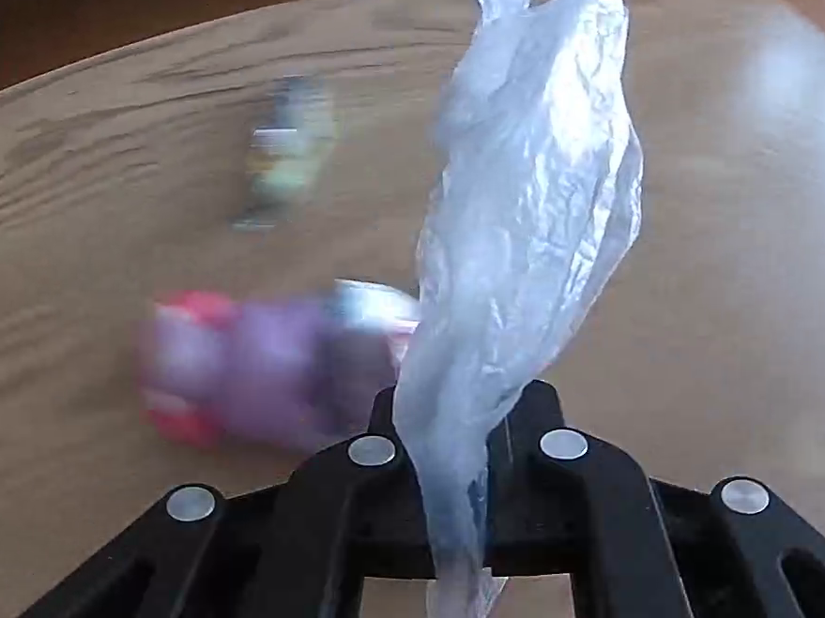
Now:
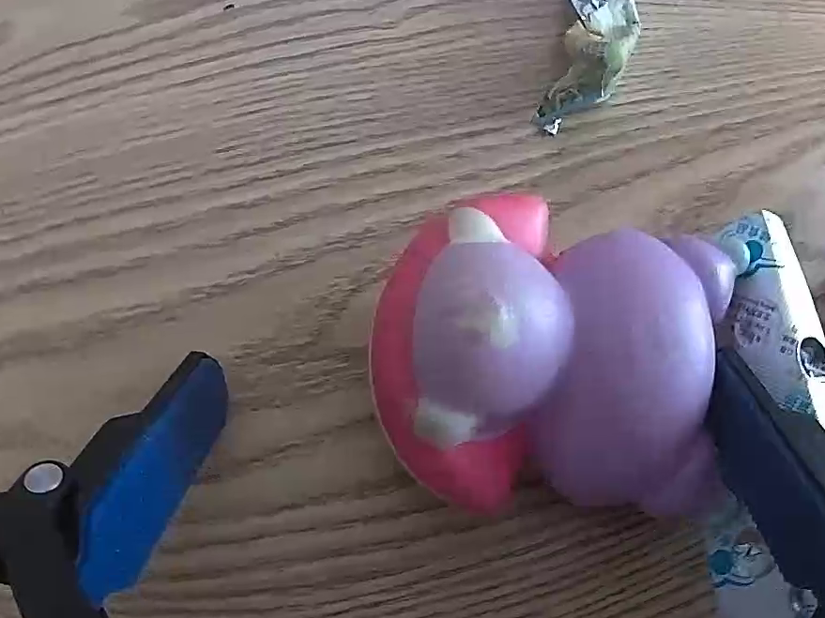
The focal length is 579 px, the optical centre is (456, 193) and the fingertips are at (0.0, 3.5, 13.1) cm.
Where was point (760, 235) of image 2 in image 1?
[355, 298]
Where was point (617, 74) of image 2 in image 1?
[293, 191]
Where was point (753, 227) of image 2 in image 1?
[354, 302]
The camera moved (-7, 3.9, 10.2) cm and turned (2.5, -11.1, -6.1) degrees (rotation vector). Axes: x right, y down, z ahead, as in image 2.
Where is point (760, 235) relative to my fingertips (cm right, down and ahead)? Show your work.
In image 1: (355, 298)
Lens distortion: too large to triangulate
Estimated depth ~ 12.1 cm
Right of the camera ~ 7.1 cm
Down from the camera ~ 1.0 cm
From the fingertips = (right, down, depth) - fingertips = (7.1, 1.0, 12.1) - (0.0, 3.5, 13.1) = (7.1, -2.5, -1.0) cm
Would closing now pinch that exact spot? no
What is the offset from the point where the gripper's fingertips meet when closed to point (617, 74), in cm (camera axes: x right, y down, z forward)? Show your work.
In image 1: (293, 191)
Lens distortion: small
Without the rotation = (293, 191) rotated by (-2.5, 11.1, 6.1) degrees = (409, 205)
Disparity in x = 409 - 617 = -208 px
Pixels from centre = 409 - 456 = -47 px
Depth = (focal length * move right - pixels from centre * move ahead) / disparity = (579 * (-7) - (-47) * 10.2) / (-208) = (-4053 - (-479.4)) / (-208) = -3573.6 / (-208) = 17.2 cm
Right of the camera ~ 5.0 cm
Down from the camera ~ -3.7 cm
From the fingertips = (right, down, depth) - fingertips = (5.0, -3.7, 17.2) - (0.0, 3.5, 13.1) = (5.0, -7.2, 4.1) cm
Would closing now pinch that exact spot? no
